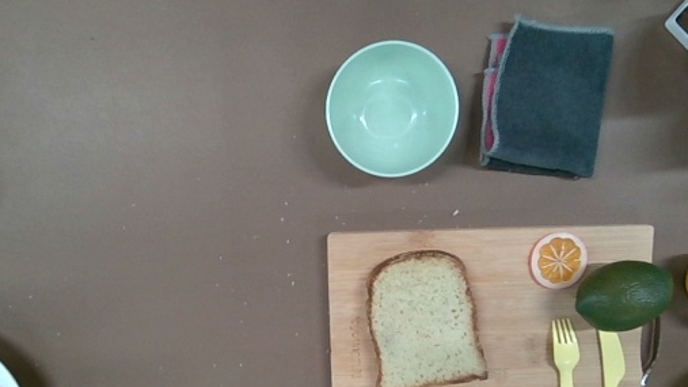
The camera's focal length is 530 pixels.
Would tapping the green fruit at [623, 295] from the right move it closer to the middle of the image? yes
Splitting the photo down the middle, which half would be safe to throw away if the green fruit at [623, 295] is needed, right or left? left
